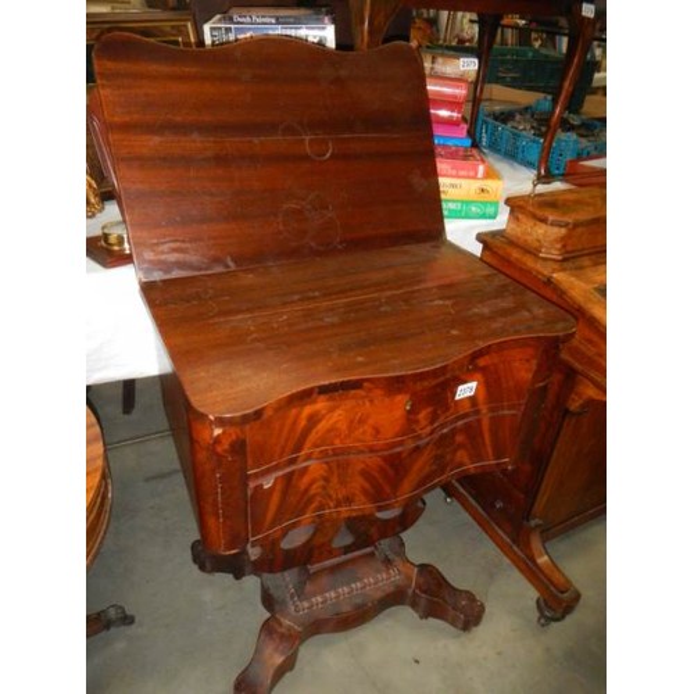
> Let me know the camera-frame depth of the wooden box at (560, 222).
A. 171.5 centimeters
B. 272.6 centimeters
A
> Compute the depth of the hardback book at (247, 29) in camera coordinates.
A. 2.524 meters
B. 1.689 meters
B
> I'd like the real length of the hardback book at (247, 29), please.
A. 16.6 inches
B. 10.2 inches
B
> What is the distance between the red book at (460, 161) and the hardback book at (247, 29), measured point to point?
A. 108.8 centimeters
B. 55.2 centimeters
B
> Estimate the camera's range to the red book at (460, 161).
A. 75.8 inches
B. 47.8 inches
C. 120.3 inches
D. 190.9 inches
A
